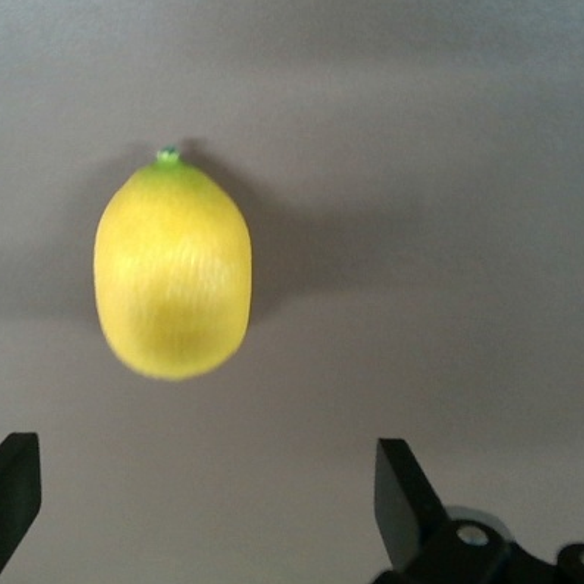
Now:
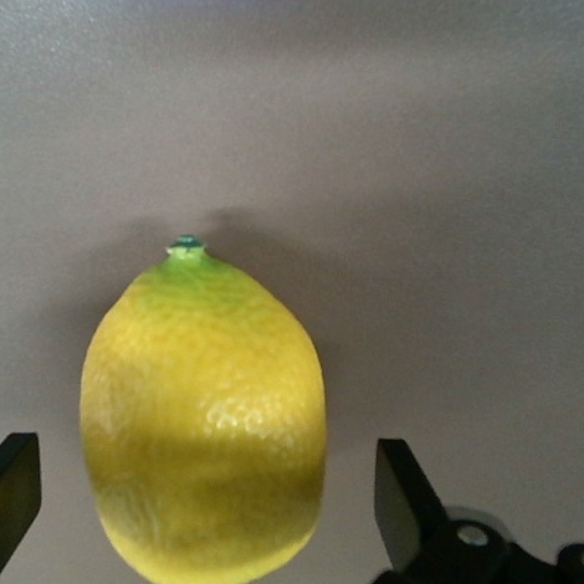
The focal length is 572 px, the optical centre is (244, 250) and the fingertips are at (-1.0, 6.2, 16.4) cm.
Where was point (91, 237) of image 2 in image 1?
[98, 153]
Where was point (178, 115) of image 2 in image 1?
[172, 72]
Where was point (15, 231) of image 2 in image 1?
[43, 146]
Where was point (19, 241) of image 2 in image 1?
[41, 154]
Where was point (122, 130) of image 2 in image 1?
[129, 80]
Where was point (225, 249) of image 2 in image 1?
[194, 164]
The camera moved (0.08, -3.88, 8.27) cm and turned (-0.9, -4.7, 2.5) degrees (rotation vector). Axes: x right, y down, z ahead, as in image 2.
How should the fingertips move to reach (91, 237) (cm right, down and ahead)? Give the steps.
Match in image 1: (98, 153)
Lens distortion: small
With the camera's turn undone = (98, 153) rotated by (0.9, 4.7, -2.5) degrees = (143, 151)
Disparity in y = 151 - 237 = -86 px
Pixels from centre = 151 - 250 = -99 px
Depth = (focal length × move down - pixels from centre × move ahead) / disparity = (572 × (-3.88) - (-99) × 8.27) / (-86) = (-2219.36 - (-818.73)) / (-86) = -1400.63 / (-86) = 16.3 cm
Right of the camera = (x - centre x) × depth / focal length = (91 - 244) × 16.3 / 572 = -4.4 cm
Down from the camera = (y - centre y) × depth / focal length = (237 - 250) × 16.3 / 572 = -0.4 cm
From the fingertips = (right, down, depth) - fingertips = (-4.4, -0.4, 16.3) - (-1.0, 6.2, 16.4) = (-3.4, -6.6, -0.1) cm
Between the fingers? no
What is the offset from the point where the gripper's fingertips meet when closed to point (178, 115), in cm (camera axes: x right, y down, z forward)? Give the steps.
Match in image 1: (172, 72)
Lens distortion: small
With the camera's turn undone = (172, 72) rotated by (0.9, 4.7, -2.5) degrees = (211, 66)
Disparity in y = 66 - 115 = -49 px
Pixels from centre = 66 - 250 = -184 px
Depth = (focal length × move down - pixels from centre × move ahead) / disparity = (572 × (-3.88) - (-184) × 8.27) / (-49) = (-2219.36 - (-1521.68)) / (-49) = -697.68 / (-49) = 14.2 cm
Right of the camera = (x - centre x) × depth / focal length = (178 - 244) × 14.2 / 572 = -1.6 cm
Down from the camera = (y - centre y) × depth / focal length = (115 - 250) × 14.2 / 572 = -3.4 cm
From the fingertips = (right, down, depth) - fingertips = (-1.6, -3.4, 14.2) - (-1.0, 6.2, 16.4) = (-0.6, -9.6, -2.2) cm
Between the fingers? no
